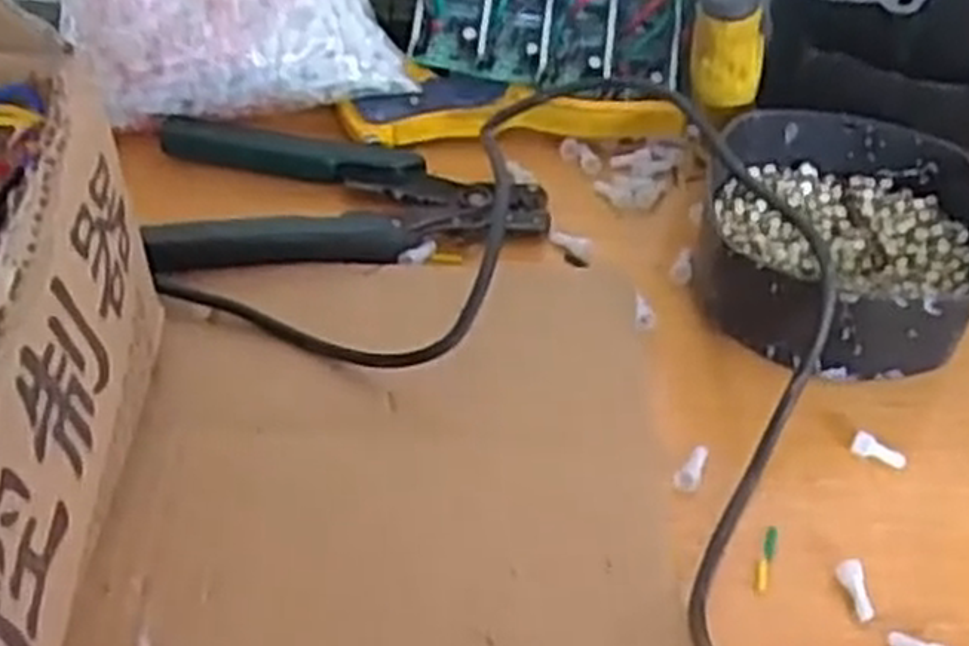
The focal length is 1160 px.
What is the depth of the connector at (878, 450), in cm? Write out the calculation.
Opposite edges: (852, 440), (906, 463)
True size ≈ 2.3 cm
Apparent size = √((906 − 852)² + (463 − 440)²) = 59 px
Distance = focal length × true size / apparent size = 1160 × 2.3 / 59 = 45.2 cm
